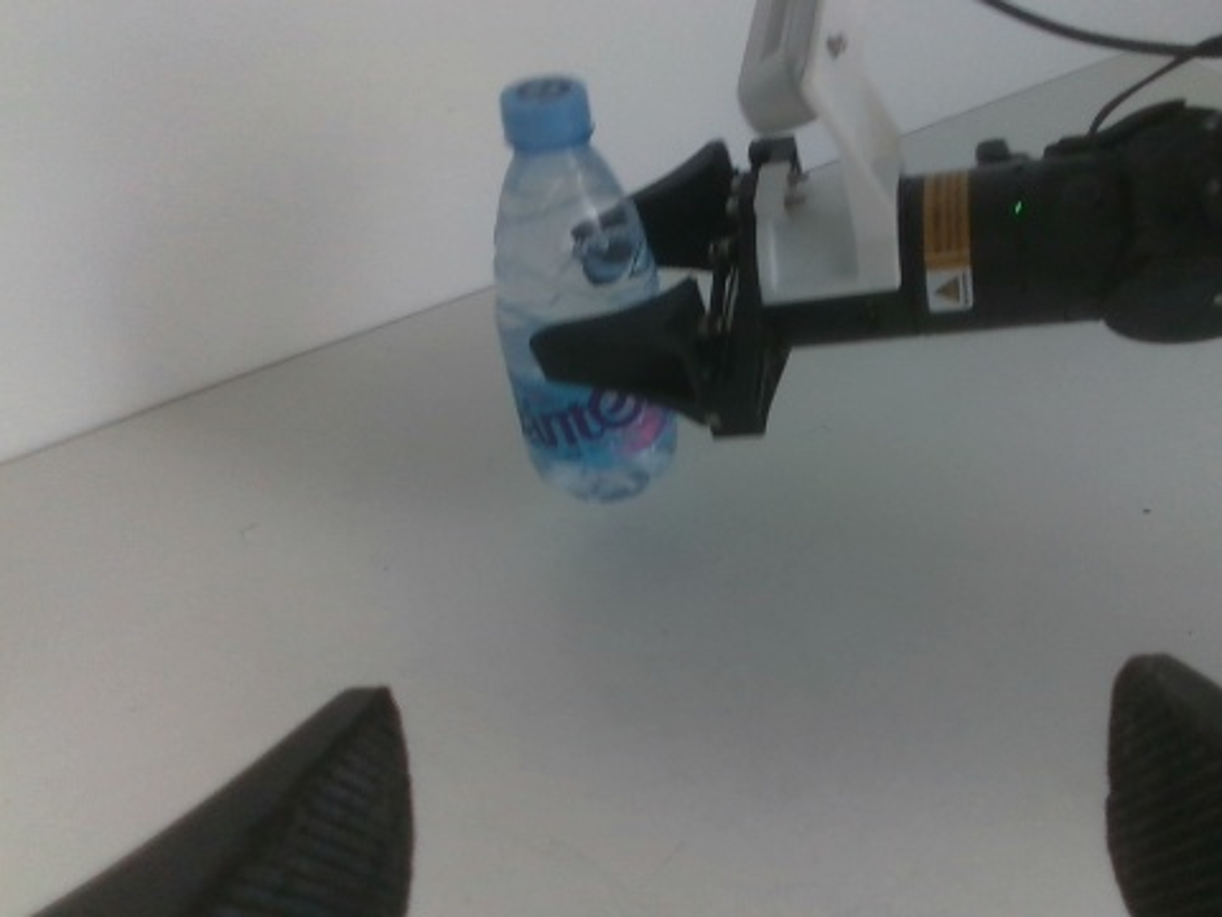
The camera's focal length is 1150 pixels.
The width of the ribbed blue cap located at (543, 103) is 1.1 inches.
The ribbed blue cap located at (543, 103) has a depth from the camera of 14.9 inches.
Along the camera's viewing axis, the bottle is 15.4 inches out.
